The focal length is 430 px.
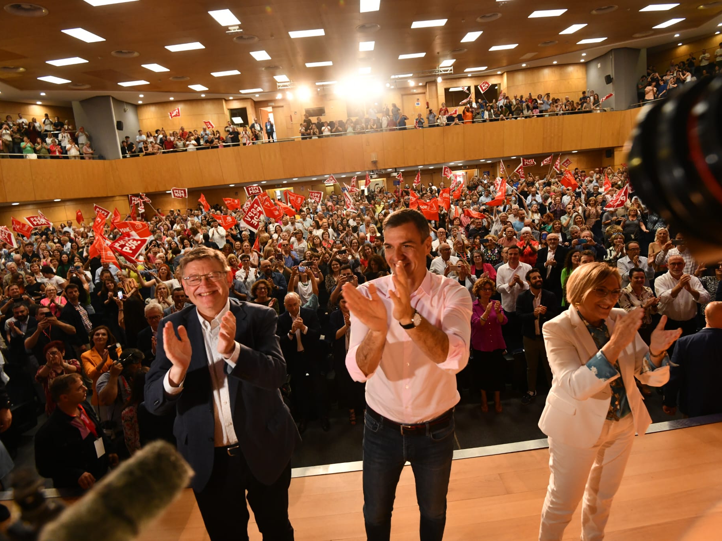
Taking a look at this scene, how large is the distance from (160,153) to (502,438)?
64.8 feet

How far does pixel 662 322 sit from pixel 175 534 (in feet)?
9.15

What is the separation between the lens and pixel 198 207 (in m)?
21.7

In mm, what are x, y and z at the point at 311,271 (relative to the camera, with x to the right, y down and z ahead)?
(-709, 18, 6292)

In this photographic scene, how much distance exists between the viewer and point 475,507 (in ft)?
8.12

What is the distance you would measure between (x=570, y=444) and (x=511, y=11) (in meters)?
14.5

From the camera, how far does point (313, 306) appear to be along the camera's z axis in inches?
216

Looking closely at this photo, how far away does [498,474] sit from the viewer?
2.70m

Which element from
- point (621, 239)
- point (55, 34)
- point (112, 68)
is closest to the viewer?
point (621, 239)

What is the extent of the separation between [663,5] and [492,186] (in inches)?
310

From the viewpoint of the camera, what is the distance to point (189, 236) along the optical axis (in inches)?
455

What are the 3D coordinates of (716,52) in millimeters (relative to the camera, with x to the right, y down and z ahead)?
(14644, -8963, 17472)

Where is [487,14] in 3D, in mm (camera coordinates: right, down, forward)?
(3837, -7768, 13062)

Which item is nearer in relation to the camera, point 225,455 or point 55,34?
point 225,455

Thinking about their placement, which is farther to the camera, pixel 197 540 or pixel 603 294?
pixel 197 540

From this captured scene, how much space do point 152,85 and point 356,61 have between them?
8.55 m

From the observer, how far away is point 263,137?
21408 millimetres

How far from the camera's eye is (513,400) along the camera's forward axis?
16.3 ft

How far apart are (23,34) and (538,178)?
795 inches

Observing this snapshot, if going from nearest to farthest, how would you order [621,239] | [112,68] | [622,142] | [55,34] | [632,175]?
[632,175], [621,239], [55,34], [112,68], [622,142]

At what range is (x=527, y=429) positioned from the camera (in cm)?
437

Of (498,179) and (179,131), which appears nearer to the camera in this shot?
(498,179)

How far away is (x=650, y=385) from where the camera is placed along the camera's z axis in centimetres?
197
